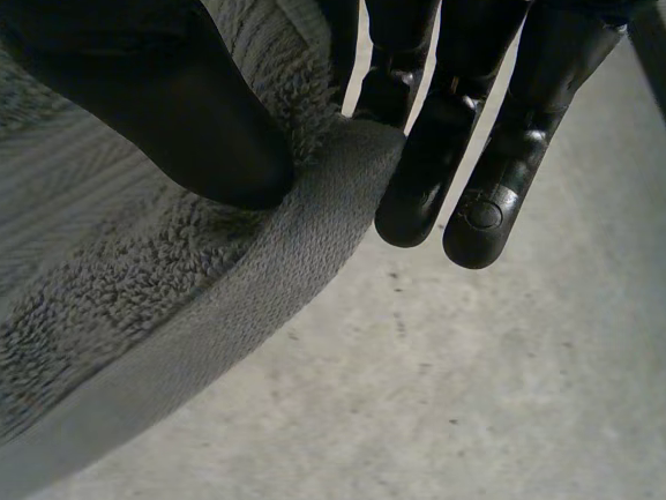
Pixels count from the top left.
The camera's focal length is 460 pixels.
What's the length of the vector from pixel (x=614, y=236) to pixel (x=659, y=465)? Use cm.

58.9 centimetres

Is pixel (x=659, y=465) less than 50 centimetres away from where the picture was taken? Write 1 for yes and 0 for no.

0

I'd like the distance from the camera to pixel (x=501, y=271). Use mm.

920 millimetres

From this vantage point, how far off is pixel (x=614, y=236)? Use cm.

117.9 centimetres

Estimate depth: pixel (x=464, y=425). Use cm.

80.0 centimetres

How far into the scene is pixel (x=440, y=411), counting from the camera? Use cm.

77.5 centimetres

